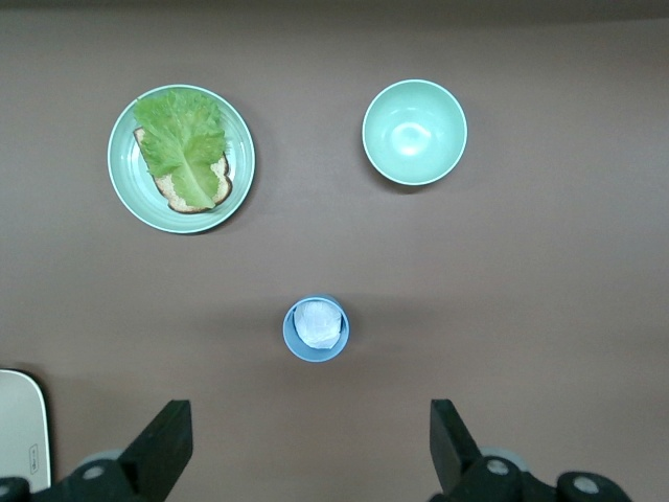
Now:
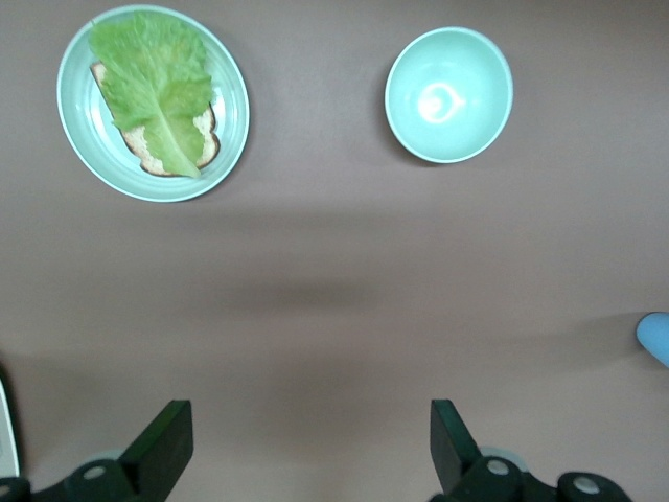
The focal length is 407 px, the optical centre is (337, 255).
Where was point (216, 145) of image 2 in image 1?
[229, 186]
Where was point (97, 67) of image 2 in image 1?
[138, 131]
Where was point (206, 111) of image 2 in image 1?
[221, 159]
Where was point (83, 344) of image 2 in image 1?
[114, 364]
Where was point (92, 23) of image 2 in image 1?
[137, 99]
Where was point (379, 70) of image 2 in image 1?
[359, 119]
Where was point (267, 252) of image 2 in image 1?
[273, 274]
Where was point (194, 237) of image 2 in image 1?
[211, 264]
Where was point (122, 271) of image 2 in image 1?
[151, 296]
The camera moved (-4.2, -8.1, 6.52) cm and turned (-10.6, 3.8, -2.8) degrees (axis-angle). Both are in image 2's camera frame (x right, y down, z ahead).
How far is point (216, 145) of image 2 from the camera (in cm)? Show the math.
In image 1: (229, 186)
Lens distortion: small
Corrected for the turn = (229, 186) rotated by (10.6, -3.8, 2.8) degrees = (199, 96)
Parallax in y = 96 − 145 = -49 px
Pixels from centre = 96 − 255 = -159 px
Depth = (focal length × move down − pixels from centre × move ahead) / parallax = (407 × (-8.1) − (-159) × 6.52) / (-49) = (-3296.7 − (-1036.68)) / (-49) = -2260.02 / (-49) = 46.1 cm
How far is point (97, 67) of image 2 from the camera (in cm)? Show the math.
In image 1: (138, 131)
Lens distortion: small
Corrected for the turn = (138, 131) rotated by (10.6, -3.8, 2.8) degrees = (94, 24)
Parallax in y = 24 − 67 = -43 px
Pixels from centre = 24 − 255 = -231 px
Depth = (focal length × move down − pixels from centre × move ahead) / parallax = (407 × (-8.1) − (-231) × 6.52) / (-43) = (-3296.7 − (-1506.12)) / (-43) = -1790.58 / (-43) = 41.6 cm
